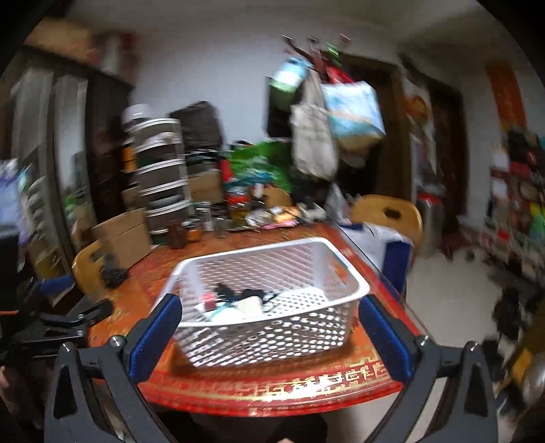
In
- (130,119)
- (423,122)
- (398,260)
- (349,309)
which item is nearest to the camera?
(349,309)

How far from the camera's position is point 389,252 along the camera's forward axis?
2.180 feet

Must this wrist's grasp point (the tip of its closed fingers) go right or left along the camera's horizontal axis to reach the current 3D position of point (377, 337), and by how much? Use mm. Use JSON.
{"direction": "right", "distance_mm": 51}

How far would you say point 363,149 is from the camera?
0.979 meters

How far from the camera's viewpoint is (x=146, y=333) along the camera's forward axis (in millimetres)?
72

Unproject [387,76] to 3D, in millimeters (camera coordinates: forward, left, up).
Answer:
(1615, -1338, 1806)

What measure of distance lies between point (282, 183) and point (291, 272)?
104.7 cm

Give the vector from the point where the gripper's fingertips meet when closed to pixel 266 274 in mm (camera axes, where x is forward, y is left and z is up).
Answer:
(303, 11, -48)

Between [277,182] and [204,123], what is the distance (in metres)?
0.647

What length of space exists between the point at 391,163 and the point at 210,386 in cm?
262.7

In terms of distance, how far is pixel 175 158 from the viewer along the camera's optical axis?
873 millimetres

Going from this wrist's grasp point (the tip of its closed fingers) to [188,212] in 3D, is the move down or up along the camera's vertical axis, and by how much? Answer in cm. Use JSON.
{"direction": "up", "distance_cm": 13.6}

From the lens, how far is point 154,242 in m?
0.909

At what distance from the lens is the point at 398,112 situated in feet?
5.740

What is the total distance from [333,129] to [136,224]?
1005 mm

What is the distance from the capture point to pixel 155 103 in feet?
4.331

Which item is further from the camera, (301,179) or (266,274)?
(301,179)

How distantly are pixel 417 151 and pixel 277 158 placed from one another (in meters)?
1.816

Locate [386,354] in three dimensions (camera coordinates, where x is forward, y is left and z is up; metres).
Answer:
(0.072, -0.052, -0.054)

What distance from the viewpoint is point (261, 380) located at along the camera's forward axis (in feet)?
0.827

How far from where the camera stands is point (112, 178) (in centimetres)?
122.9

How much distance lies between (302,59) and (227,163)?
88.9cm

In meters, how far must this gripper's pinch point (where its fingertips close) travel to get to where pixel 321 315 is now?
0.136

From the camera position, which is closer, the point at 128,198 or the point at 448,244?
the point at 128,198

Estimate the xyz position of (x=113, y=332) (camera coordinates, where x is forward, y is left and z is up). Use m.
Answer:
(0.363, 0.388, -0.243)

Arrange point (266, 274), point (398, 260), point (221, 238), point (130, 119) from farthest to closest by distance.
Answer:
point (130, 119) → point (221, 238) → point (398, 260) → point (266, 274)

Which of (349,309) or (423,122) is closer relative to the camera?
(349,309)
